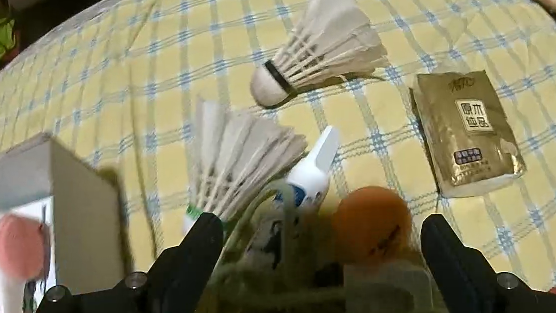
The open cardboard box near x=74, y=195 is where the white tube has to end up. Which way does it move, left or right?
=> left
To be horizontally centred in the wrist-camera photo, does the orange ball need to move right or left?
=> left
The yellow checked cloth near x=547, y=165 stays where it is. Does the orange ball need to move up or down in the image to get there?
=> up
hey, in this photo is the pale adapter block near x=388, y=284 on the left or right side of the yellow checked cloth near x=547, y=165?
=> left
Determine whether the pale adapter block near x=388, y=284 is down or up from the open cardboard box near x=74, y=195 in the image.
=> down
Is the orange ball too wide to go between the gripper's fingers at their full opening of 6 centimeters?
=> nope
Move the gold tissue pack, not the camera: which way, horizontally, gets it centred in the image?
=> left
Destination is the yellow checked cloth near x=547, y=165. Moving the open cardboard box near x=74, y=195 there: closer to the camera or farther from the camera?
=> farther
